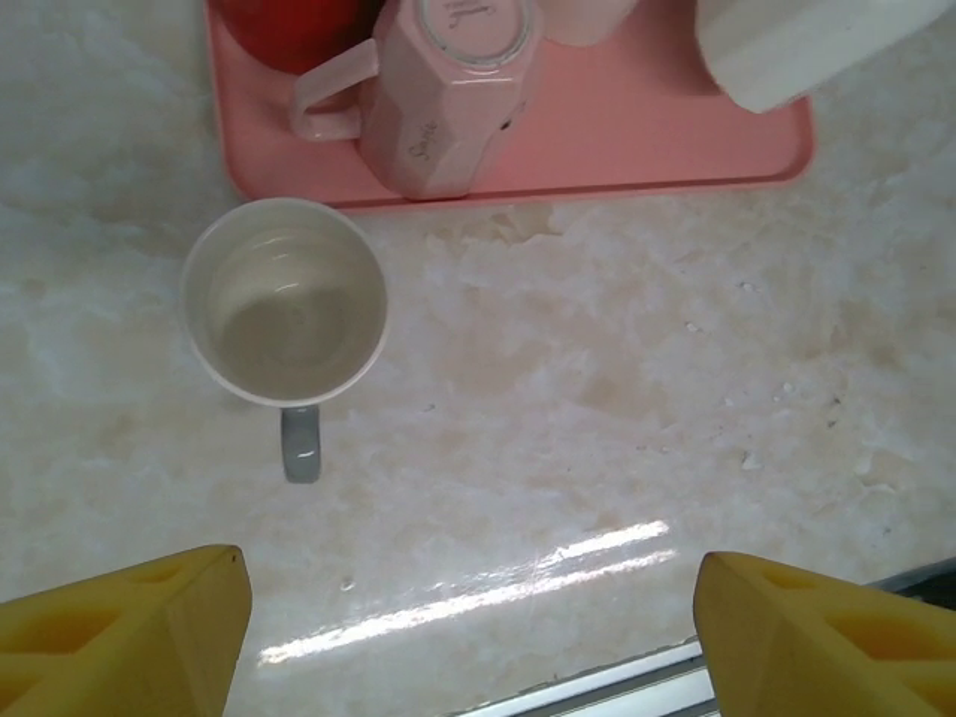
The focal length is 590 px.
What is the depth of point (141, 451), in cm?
30.4
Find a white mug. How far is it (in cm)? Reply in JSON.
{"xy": [284, 283], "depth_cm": 30.8}
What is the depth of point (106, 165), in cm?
30.8
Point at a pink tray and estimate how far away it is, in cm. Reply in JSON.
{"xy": [629, 115], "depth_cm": 37.7}
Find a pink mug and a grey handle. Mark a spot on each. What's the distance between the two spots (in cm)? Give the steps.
Pink mug: at (450, 66), depth ≈ 23.5 cm
Grey handle: at (300, 421), depth ≈ 23.9 cm
Gap across the image ≈ 15.6 cm
Depth gap = 23.9 - 23.5 = 0.4 cm
Distance = √(gap across the image² + depth gap²) = √(15.6² + 0.4²) = 15.6 cm
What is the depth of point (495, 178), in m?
0.35
